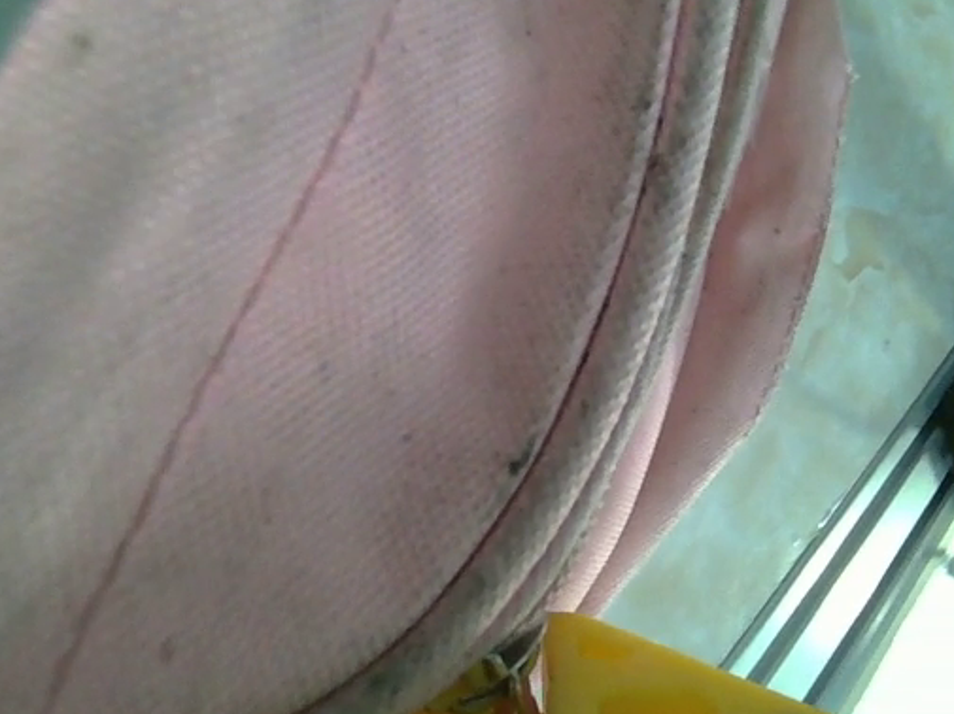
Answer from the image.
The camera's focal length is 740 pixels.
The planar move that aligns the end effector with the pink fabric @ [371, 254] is 0.016 m to the left and 0.051 m up.
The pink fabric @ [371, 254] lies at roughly 0.071 m from the camera.
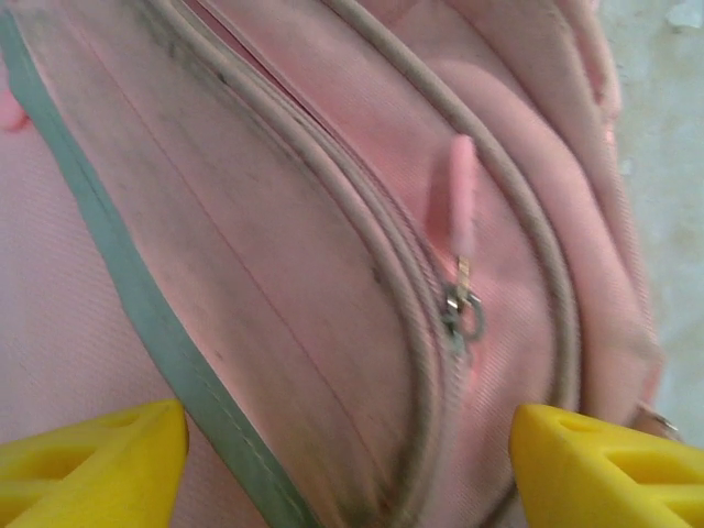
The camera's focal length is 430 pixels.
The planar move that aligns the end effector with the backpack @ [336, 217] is 0.005 m to the left and 0.036 m up.
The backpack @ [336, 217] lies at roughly 0.104 m from the camera.
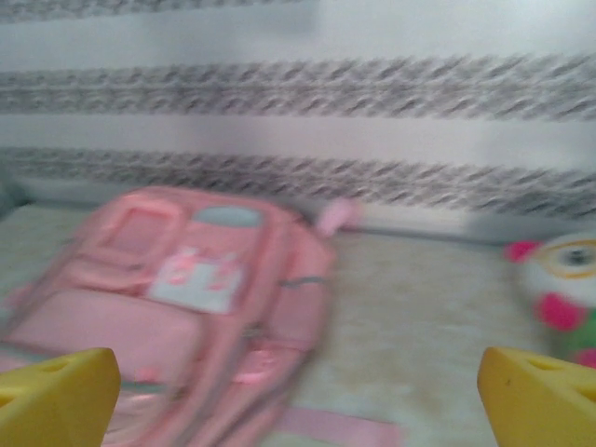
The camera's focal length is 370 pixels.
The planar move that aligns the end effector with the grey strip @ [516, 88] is 0.241 m to the right and 0.032 m up.
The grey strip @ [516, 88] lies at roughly 0.403 m from the camera.
